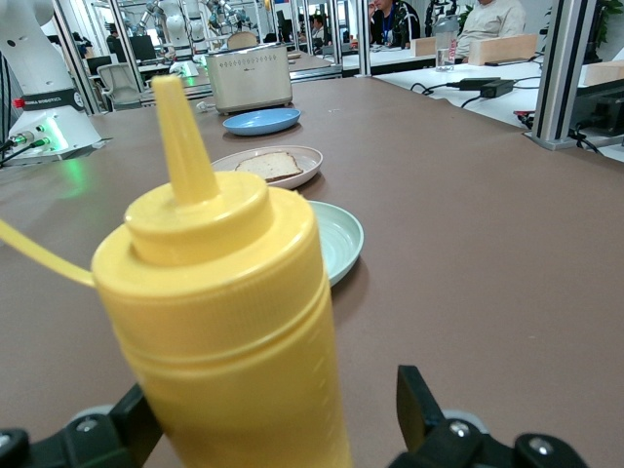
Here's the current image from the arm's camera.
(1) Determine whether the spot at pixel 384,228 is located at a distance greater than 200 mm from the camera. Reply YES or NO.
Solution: YES
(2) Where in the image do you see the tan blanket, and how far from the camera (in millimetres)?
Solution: Tan blanket not found
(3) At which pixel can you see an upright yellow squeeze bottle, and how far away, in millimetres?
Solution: 229,322, 79 mm
